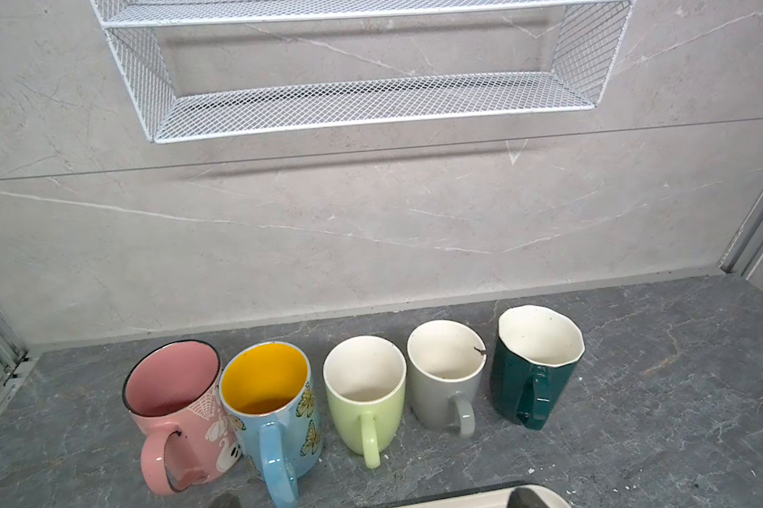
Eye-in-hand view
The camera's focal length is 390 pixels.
Question: Answer right or left: where is the handle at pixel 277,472 relative to the grey mug at pixel 445,348 in the photo?
Answer: left

Question: Quick check: is the grey mug at pixel 445,348 more than 5 inches wide? Write 1 for yes and 0 for no.
Answer: 0

Question: To bring the dark green mug at pixel 541,346 to the handle, is the motion to the right or to the left in the image?
Answer: left

Question: Say whether the handle appears up or down from the grey mug at pixel 445,348 in the image.
Answer: down

Question: If someone slid the handle over to the dark green mug at pixel 541,346, would it travel up or down in the frame?
Answer: up

